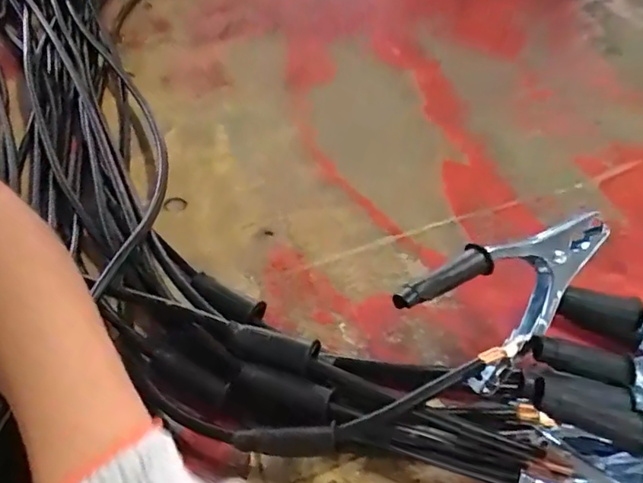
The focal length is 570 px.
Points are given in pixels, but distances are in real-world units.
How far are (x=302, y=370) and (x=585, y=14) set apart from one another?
892 millimetres

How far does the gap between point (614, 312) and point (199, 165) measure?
387mm

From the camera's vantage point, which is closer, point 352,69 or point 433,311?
point 433,311

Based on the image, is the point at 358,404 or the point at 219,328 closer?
the point at 358,404

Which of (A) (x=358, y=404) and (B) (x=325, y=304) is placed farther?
(B) (x=325, y=304)

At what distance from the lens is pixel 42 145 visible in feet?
1.771

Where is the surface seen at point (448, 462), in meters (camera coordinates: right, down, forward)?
(0.074, 0.129, 0.332)

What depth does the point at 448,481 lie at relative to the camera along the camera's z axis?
35.2 centimetres

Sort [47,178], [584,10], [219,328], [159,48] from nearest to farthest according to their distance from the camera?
[219,328] → [47,178] → [159,48] → [584,10]

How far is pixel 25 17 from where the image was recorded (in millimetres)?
719

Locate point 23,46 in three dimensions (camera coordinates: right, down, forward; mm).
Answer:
(-361, -235, 687)

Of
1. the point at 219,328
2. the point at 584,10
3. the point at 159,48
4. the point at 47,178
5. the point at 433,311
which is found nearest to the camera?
the point at 219,328

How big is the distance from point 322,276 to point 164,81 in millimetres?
380

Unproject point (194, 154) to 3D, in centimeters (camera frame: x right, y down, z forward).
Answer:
(-12.9, -8.9, 57.8)

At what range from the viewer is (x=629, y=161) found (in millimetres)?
616

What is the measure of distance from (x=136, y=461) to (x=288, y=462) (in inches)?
5.30

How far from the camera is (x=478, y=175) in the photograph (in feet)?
1.954

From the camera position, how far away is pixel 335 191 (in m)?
0.554

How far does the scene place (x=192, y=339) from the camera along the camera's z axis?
1.247 feet

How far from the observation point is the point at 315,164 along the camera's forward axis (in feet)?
1.903

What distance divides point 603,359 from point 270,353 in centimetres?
20.0

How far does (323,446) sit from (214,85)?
19.45 inches

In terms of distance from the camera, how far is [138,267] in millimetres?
432
